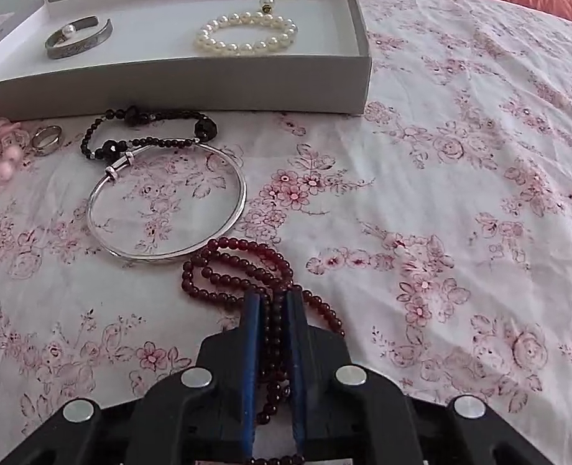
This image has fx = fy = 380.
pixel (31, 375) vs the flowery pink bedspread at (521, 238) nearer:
pixel (31, 375)
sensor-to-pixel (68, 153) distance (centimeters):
18.0
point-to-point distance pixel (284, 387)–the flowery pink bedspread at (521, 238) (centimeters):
11.7
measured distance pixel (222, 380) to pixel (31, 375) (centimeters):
9.1
